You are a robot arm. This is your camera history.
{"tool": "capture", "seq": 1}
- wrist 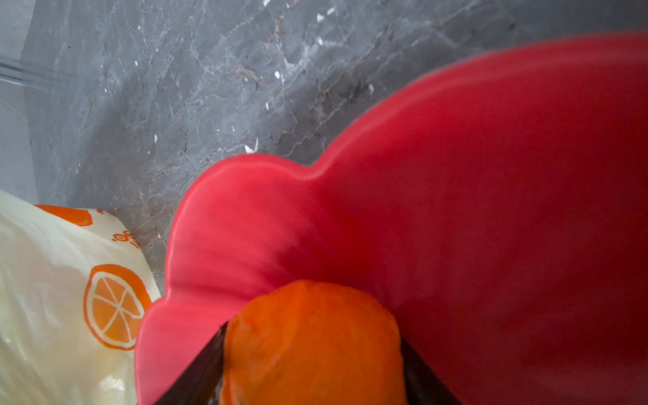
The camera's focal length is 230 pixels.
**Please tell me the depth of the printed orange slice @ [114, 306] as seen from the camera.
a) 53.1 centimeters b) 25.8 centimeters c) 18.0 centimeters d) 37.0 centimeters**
c)

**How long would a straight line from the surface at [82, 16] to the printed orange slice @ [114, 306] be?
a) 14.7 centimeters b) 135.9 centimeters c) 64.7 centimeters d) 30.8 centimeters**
d)

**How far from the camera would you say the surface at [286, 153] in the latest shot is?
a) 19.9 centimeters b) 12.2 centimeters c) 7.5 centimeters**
b)

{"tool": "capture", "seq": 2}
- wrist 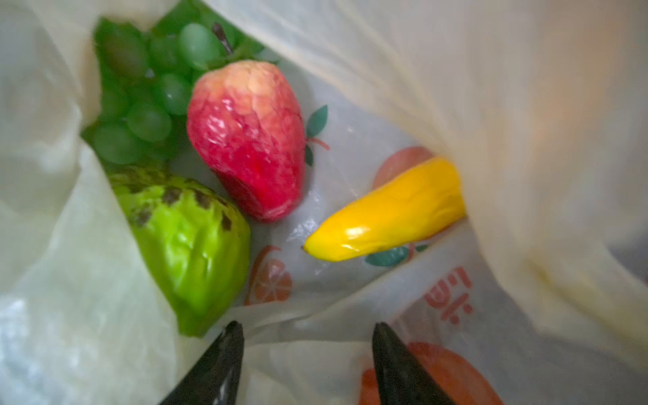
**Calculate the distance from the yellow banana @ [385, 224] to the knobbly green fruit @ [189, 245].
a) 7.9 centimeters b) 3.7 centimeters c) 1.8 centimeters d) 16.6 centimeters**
a)

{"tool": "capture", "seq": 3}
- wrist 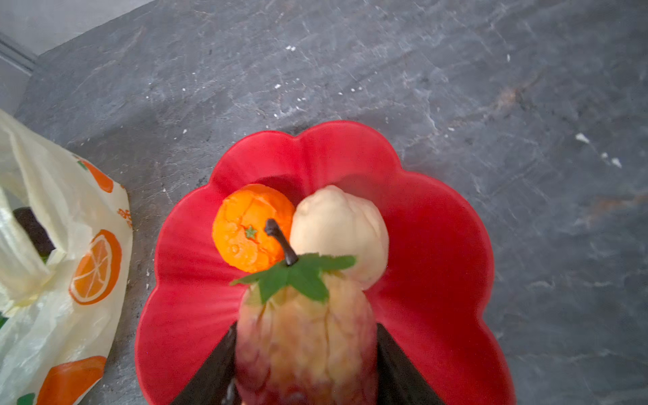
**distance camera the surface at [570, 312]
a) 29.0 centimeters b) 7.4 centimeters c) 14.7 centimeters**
c)

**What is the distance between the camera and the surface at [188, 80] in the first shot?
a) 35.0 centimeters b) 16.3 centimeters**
b)

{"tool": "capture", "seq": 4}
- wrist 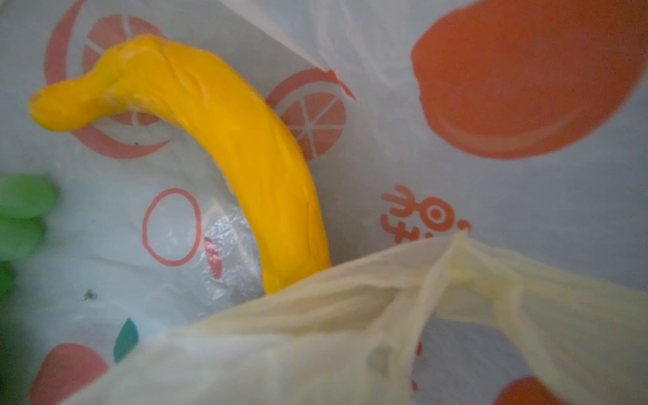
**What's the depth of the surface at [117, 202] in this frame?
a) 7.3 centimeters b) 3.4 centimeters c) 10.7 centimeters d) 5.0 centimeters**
c)

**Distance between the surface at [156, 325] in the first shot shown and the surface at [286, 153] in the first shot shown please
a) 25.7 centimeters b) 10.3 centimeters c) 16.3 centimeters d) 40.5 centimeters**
b)

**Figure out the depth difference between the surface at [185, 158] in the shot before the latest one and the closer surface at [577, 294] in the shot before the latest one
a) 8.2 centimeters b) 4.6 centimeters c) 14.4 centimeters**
c)

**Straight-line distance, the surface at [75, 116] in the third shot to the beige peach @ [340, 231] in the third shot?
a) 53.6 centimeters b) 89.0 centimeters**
a)

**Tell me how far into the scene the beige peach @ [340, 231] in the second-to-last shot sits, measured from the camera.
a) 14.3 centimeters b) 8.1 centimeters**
a)

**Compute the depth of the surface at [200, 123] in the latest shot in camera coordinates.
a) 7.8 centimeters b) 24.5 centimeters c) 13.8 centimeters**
a)

